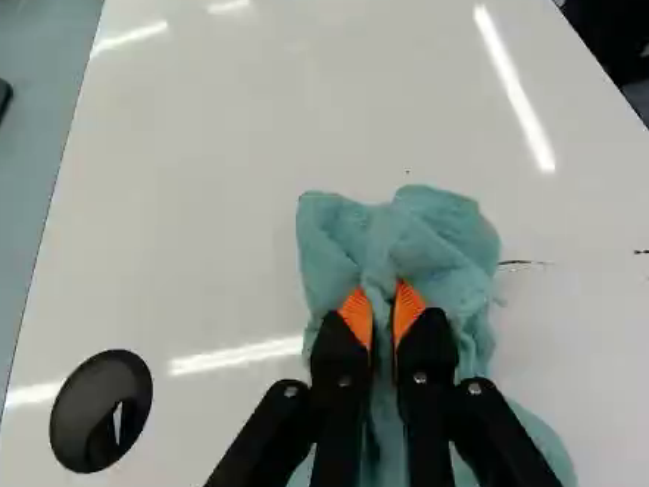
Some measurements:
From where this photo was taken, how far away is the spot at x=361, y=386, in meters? 0.126 meters.
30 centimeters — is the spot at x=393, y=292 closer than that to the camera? Yes.
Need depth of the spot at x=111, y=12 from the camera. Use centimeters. 57.5 centimeters.
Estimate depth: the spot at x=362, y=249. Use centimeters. 19.2 centimeters.
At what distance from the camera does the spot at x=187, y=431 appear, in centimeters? 27.6 centimeters.
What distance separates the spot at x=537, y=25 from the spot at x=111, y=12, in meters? 0.607 meters.
